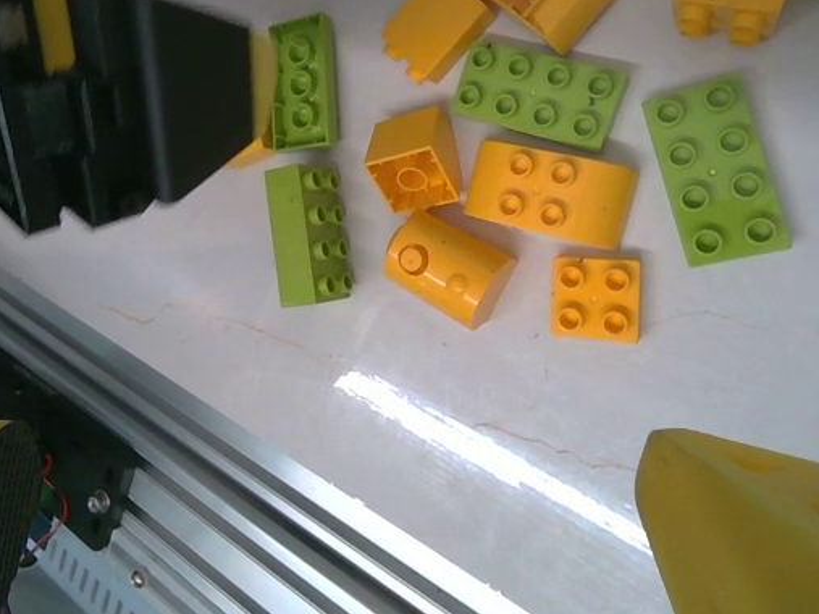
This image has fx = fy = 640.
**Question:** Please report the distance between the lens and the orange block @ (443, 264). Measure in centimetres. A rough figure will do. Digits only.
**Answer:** 25

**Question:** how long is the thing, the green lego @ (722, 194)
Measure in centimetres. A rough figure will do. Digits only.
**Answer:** 6

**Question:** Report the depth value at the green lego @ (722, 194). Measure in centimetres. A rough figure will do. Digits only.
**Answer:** 22

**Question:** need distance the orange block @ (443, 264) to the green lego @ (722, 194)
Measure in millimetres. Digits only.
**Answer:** 102

